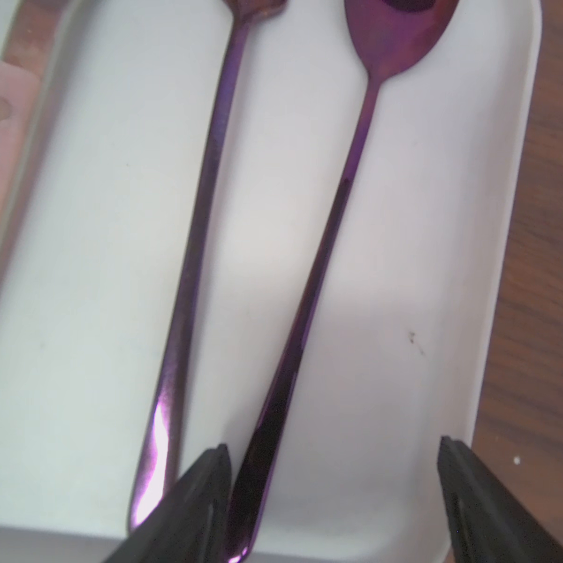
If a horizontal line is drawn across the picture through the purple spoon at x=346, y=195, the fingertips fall below it.
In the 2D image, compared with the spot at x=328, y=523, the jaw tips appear higher.
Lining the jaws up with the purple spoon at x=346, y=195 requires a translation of 0.6 centimeters right and 6.5 centimeters up.
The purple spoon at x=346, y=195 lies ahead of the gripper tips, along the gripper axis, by 4.5 centimeters.
